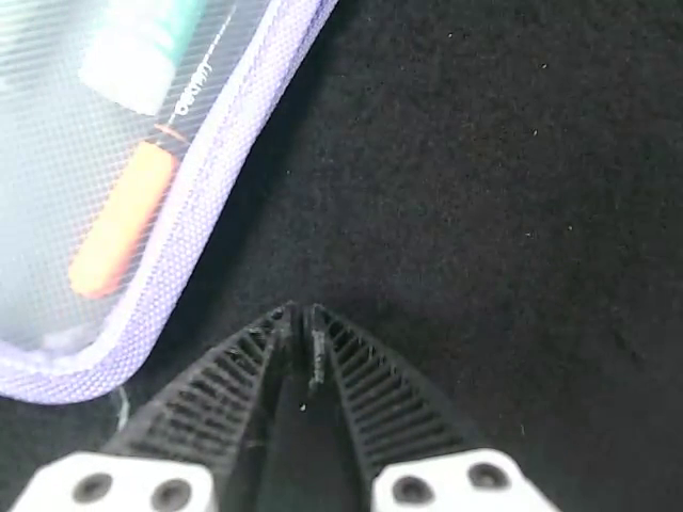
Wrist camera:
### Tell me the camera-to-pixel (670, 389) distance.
~0.16 m

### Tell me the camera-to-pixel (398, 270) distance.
~0.15 m

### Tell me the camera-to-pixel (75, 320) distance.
~0.14 m

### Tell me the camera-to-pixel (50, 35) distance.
~0.14 m

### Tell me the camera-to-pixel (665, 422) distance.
~0.15 m

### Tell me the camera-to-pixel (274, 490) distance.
~0.14 m

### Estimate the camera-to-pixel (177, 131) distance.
~0.14 m

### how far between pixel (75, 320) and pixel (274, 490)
~0.07 m

